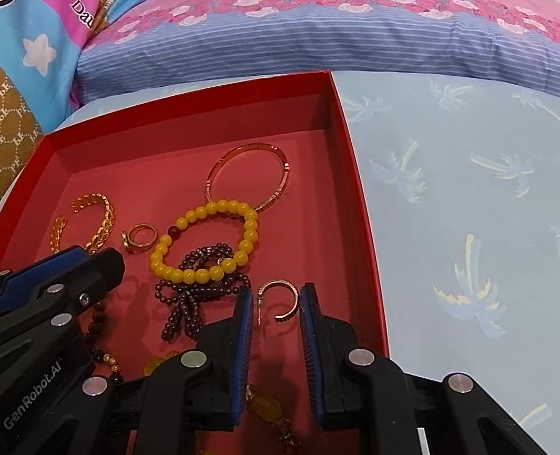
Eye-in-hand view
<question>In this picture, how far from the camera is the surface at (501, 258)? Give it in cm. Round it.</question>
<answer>15 cm.</answer>
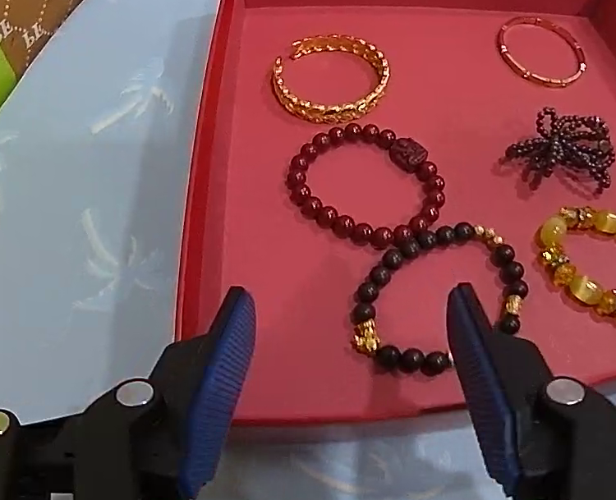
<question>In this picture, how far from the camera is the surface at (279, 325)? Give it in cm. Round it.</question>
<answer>18 cm.</answer>
